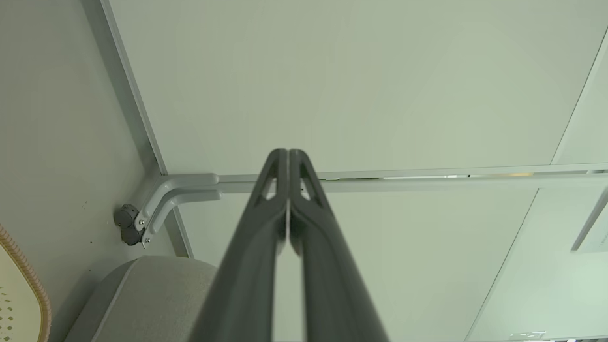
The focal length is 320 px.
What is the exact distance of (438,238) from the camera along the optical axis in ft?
3.812

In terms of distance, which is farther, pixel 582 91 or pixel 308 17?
pixel 582 91

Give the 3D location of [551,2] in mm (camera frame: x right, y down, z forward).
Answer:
(537, -365, 680)

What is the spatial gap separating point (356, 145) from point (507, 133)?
0.406 metres

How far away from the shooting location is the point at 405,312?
4.779ft

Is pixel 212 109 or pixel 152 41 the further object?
pixel 212 109

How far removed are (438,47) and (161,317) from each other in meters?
0.827

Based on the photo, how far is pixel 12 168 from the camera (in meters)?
0.512

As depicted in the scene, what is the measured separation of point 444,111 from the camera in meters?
0.850

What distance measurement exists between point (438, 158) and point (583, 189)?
48.7cm

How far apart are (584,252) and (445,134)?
791mm

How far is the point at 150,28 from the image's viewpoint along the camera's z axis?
0.688 m

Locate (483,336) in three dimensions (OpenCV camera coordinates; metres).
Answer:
(0.820, 0.757, 1.574)

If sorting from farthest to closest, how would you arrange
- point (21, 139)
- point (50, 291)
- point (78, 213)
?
point (78, 213) → point (50, 291) → point (21, 139)

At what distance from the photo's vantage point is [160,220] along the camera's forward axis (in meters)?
0.941

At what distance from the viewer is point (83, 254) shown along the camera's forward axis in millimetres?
703

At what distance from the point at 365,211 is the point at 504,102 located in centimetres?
50.0

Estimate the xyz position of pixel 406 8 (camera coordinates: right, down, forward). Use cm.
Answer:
(22.5, -35.6, 68.4)

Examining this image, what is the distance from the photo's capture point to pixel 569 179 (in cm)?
98.6

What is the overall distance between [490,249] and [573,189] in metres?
0.329

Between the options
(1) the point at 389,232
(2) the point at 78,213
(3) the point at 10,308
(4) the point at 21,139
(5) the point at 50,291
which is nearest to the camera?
(3) the point at 10,308

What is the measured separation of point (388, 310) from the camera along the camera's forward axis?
1.440 metres

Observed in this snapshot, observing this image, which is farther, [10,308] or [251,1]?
[251,1]
